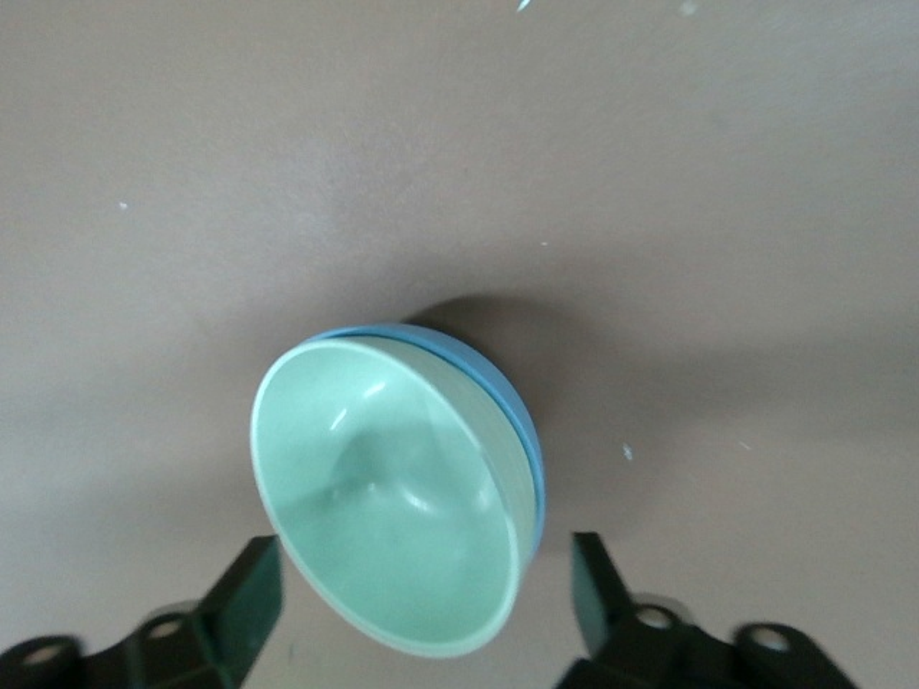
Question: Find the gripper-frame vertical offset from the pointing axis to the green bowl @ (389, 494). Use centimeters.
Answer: 2.9 down

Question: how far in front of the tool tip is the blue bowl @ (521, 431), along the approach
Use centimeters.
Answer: 5.2

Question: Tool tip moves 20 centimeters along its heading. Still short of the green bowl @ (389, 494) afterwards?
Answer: No.

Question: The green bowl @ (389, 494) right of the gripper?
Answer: No.

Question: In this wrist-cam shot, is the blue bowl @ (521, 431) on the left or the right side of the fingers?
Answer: right

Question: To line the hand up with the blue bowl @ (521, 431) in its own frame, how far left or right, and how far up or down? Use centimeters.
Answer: 3.4 right; 2.2 up

